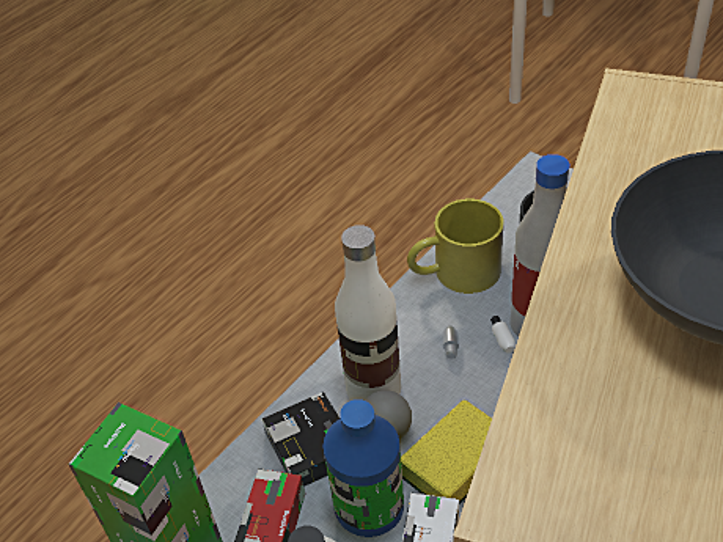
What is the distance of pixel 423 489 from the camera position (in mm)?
957

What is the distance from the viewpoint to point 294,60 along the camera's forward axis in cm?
262.1

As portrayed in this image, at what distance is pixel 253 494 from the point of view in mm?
939

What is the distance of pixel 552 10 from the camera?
8.697 feet

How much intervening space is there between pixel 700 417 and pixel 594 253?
15.2 cm

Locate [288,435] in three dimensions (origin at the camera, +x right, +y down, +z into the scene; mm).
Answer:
(-75, 169, 992)

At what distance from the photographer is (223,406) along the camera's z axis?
185.6 centimetres

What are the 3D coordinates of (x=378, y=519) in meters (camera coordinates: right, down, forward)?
(0.015, 0.234, 0.917)

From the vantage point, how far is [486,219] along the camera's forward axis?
1.149 metres

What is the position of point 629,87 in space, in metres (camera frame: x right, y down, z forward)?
(0.228, -0.157, 0.865)

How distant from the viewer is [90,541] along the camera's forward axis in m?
1.673

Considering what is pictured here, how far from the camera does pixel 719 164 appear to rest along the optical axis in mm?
722

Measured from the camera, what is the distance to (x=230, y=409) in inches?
72.82
